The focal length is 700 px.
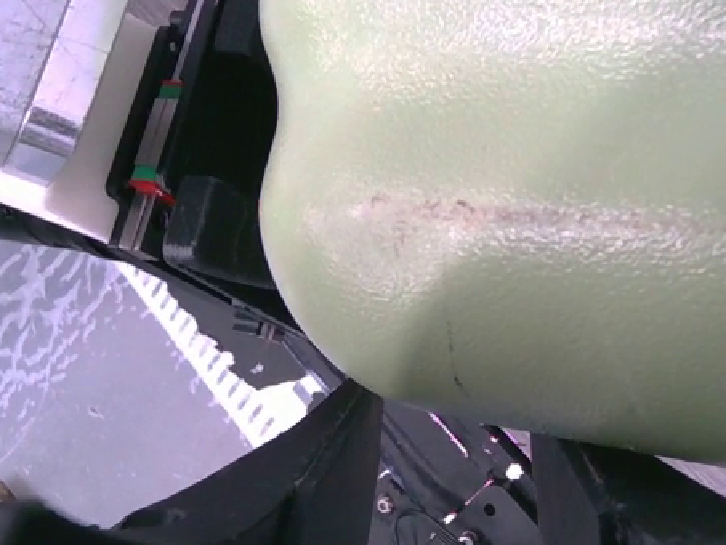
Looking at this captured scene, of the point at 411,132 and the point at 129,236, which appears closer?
the point at 411,132

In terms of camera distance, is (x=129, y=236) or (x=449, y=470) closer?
(x=129, y=236)

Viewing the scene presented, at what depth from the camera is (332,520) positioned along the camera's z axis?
0.095 m

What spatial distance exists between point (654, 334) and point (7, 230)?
22.6cm

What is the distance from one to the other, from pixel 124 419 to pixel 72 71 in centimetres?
40.3

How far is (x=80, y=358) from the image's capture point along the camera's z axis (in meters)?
0.520

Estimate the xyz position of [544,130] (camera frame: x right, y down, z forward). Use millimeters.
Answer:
(19, -15, 70)

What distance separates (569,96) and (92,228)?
0.458ft

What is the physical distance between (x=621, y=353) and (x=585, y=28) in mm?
33

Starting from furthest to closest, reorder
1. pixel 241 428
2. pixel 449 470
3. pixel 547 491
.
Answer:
pixel 241 428
pixel 449 470
pixel 547 491

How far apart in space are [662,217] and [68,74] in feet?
0.362

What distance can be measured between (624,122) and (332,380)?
344 mm

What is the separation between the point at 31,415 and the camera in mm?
556

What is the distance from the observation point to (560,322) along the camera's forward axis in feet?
0.237

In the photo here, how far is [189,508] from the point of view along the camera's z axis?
80mm

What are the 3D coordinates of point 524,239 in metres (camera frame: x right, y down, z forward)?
(0.017, -0.003, 0.071)

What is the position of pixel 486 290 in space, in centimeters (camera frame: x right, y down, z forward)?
(1.4, 0.2, 7.5)

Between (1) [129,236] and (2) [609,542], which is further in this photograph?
(1) [129,236]

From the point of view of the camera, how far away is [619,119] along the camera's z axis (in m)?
0.066

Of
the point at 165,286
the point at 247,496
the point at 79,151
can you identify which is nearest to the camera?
the point at 247,496

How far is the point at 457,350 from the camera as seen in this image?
80 millimetres

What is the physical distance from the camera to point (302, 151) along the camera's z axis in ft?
0.294

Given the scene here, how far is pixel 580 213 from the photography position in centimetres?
6.8
